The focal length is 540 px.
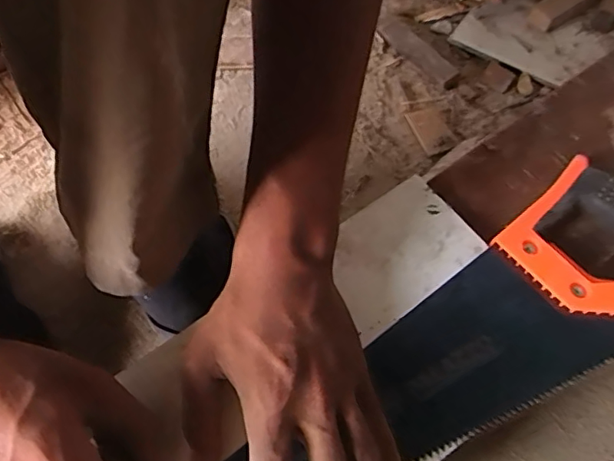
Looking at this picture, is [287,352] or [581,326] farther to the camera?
[581,326]

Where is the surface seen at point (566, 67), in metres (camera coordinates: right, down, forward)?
(0.256, -0.157, 0.568)

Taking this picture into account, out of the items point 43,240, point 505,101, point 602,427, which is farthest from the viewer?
point 505,101

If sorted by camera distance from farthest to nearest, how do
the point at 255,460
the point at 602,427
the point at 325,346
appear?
1. the point at 602,427
2. the point at 325,346
3. the point at 255,460

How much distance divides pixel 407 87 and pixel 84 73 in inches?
16.84

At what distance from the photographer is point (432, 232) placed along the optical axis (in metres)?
0.360

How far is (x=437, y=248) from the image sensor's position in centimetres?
35.5

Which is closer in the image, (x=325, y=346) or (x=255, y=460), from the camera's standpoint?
(x=255, y=460)

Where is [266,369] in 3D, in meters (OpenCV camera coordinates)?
(-0.020, 0.070, 0.261)

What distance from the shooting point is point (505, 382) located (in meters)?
0.308

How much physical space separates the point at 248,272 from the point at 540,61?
16.91 inches

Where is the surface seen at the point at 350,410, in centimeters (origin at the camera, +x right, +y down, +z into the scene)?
(2.2, 9.2, 26.6)

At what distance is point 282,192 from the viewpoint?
285mm

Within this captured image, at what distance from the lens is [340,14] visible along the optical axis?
28.8 centimetres

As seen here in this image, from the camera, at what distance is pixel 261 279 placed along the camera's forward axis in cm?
28.5

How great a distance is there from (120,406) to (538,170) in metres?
0.323

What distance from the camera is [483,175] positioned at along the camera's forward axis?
401 millimetres

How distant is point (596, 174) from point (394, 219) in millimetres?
139

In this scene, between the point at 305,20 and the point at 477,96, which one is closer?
the point at 305,20

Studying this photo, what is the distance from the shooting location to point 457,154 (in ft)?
1.483

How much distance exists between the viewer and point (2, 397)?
22.6cm

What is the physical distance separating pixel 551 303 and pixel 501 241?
49 millimetres

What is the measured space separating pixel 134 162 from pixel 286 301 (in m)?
0.108
